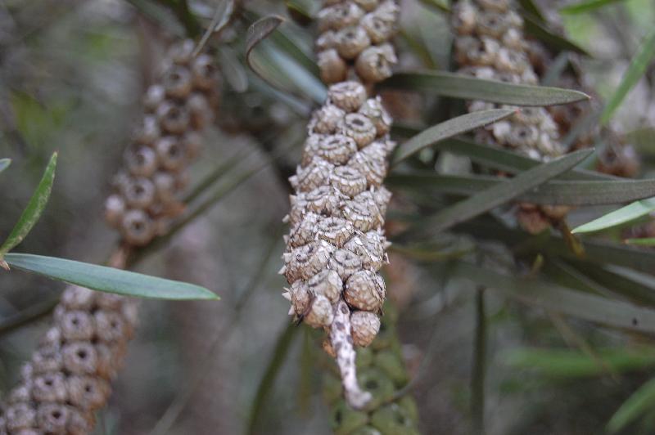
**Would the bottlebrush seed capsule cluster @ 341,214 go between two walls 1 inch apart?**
yes

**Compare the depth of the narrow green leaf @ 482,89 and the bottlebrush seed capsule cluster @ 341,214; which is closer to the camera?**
the bottlebrush seed capsule cluster

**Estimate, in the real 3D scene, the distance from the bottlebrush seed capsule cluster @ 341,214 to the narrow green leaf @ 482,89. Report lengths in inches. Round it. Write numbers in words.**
two inches

